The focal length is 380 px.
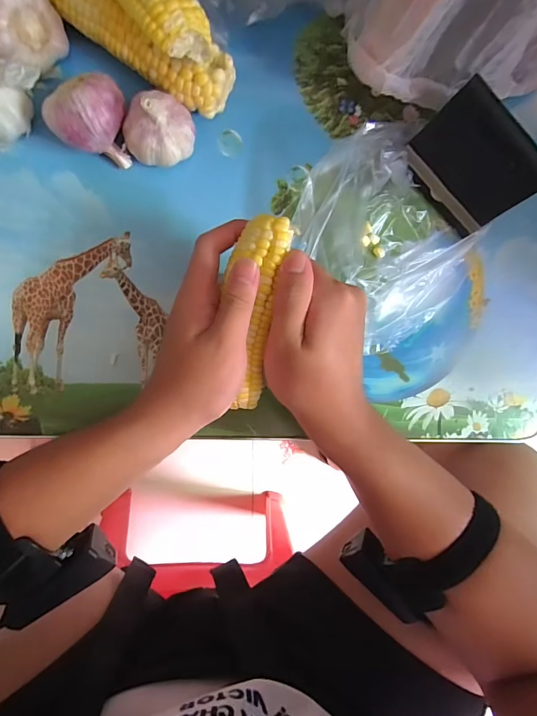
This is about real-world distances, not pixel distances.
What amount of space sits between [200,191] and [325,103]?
5.41 inches

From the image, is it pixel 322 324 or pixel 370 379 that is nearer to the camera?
pixel 322 324

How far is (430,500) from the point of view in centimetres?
24.9

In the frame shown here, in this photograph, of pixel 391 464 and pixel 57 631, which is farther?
pixel 57 631

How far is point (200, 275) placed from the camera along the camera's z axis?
241mm

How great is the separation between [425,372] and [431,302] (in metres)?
0.068

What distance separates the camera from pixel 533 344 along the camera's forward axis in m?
0.365

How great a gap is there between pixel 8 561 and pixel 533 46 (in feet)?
1.734

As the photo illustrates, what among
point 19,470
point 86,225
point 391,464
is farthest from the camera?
point 86,225

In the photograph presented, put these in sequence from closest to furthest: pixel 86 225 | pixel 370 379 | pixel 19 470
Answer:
pixel 19 470, pixel 86 225, pixel 370 379

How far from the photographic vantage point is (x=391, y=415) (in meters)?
0.336

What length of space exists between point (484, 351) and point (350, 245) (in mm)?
166

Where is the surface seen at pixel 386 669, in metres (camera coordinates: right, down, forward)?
(0.115, 0.304, 0.367)

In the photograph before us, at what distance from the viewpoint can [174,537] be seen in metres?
0.775

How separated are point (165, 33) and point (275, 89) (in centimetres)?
12.4

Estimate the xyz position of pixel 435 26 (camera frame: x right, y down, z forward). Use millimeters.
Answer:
(114, -225, 257)

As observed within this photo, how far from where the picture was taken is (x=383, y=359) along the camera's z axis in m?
0.336

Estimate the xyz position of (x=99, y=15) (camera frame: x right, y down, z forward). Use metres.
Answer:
(-0.117, -0.237, 0.261)

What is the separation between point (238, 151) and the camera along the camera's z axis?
31.4 centimetres

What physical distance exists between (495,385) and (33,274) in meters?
0.411

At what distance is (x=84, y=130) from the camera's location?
0.833 ft

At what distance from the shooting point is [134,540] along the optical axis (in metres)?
0.750
